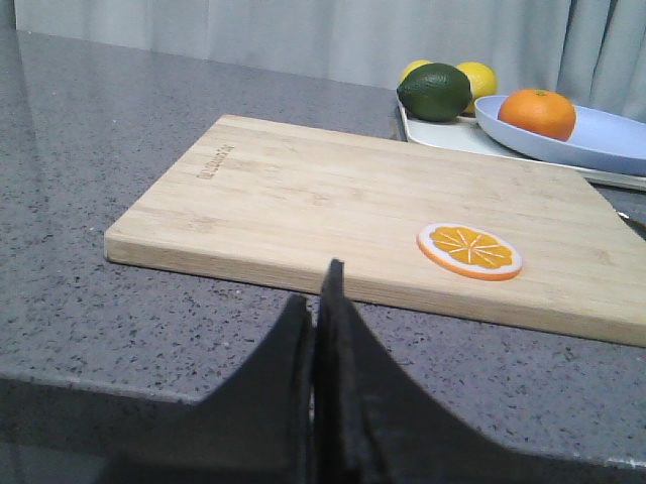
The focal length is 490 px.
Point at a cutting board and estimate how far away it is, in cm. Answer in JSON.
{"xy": [265, 201], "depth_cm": 31.3}
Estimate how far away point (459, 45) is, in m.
0.73
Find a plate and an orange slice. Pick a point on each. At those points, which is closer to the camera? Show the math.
Plate: pixel (607, 141), depth ≈ 60.4 cm
Orange slice: pixel (467, 251), depth ≈ 28.1 cm
Comparison: 28.1 < 60.4
Closer: orange slice
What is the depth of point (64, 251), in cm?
26.3
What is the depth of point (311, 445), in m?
0.09
